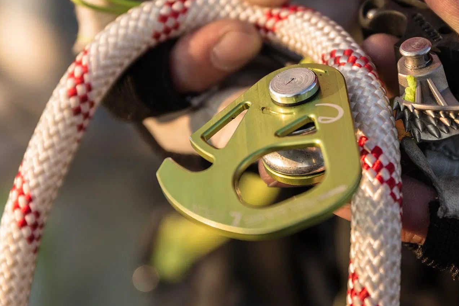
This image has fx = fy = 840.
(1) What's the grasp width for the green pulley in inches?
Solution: Somewhere near 1.9 in.
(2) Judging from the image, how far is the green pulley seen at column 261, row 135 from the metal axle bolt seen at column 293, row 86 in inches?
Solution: It's about 0.6 in.
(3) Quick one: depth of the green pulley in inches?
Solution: 8.2 in or so.
